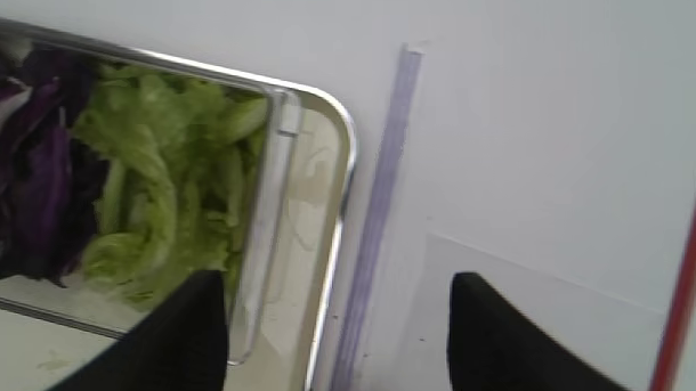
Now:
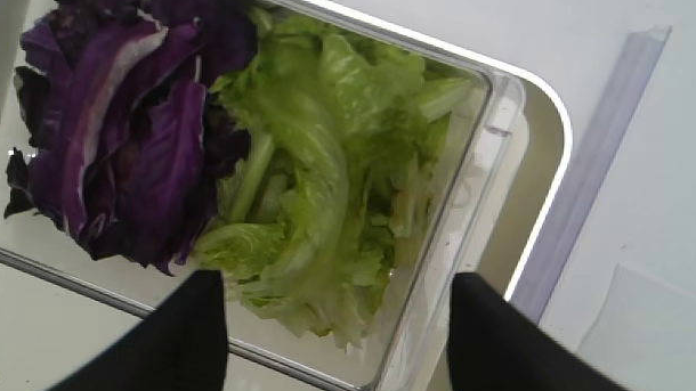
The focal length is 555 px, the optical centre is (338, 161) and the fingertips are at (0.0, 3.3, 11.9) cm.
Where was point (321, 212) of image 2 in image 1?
[170, 215]
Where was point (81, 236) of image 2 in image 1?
out of view
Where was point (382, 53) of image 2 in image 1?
[188, 84]
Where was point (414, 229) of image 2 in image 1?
[242, 218]
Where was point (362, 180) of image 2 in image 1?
[180, 181]
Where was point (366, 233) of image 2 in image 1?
[206, 227]
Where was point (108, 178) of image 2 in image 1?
[3, 212]
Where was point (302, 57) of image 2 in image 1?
[129, 95]
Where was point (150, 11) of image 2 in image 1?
[19, 77]
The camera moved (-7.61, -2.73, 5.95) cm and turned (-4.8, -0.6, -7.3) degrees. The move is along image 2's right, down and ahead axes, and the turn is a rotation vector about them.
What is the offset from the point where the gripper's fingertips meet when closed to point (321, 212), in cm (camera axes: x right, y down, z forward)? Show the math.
Match in image 1: (170, 215)
Lens distortion: small
Corrected for the turn = (170, 215) rotated by (4.8, 0.6, 7.3) degrees = (174, 147)
Disparity in x = 174 − 321 = -147 px
Pixels from centre = 174 − 338 = -164 px
Depth = (focal length × move right − pixels from centre × move ahead) ÷ disparity = (555 × (-7.61) − (-164) × 5.95) ÷ (-147) = (-4223.55 − (-975.8)) ÷ (-147) = -3247.75 ÷ (-147) = 22.1 cm
Right of the camera = (x − centre x) × depth ÷ focal length = (321 − 338) × 22.1 ÷ 555 = -0.7 cm
Down from the camera = (y − centre y) × depth ÷ focal length = (212 − 161) × 22.1 ÷ 555 = 2.0 cm
From the fingertips = (right, down, depth) − fingertips = (-0.7, 2.0, 22.1) − (0.0, 3.3, 11.9) = (-0.7, -1.3, 10.2) cm
Would the fingertips close on that exact spot? no
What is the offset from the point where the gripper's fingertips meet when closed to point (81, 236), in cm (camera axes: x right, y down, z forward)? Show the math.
Match in image 1: out of view, so can't triangulate
Depth ≈ 23.5 cm
Right of the camera = (x − centre x) × depth ÷ focal length = (81 − 338) × 23.5 ÷ 555 = -10.9 cm
Down from the camera = (y − centre y) × depth ÷ focal length = (236 − 161) × 23.5 ÷ 555 = 3.2 cm
From the fingertips = (right, down, depth) − fingertips = (-10.9, 3.2, 23.5) − (0.0, 3.3, 11.9) = (-10.9, -0.1, 11.6) cm
Would the fingertips close on that exact spot? no
